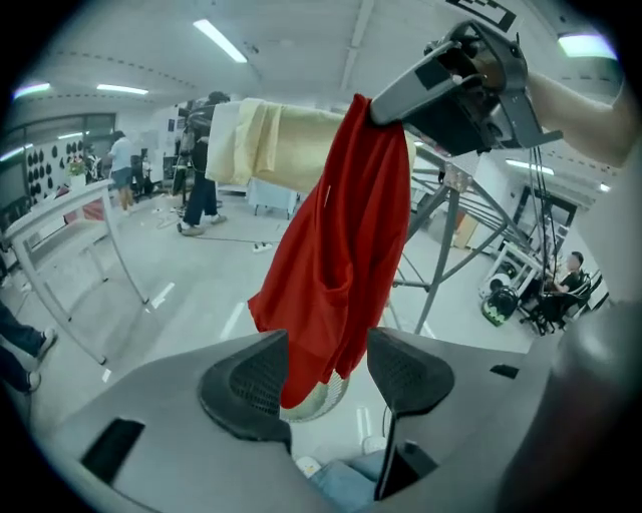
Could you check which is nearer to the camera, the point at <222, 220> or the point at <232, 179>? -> the point at <232, 179>
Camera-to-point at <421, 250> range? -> 2.42 meters
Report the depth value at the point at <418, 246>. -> 2.53 meters
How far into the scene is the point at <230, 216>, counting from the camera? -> 2.02 meters
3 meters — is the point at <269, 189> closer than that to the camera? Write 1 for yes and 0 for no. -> 1
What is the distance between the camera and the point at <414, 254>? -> 2.19 meters
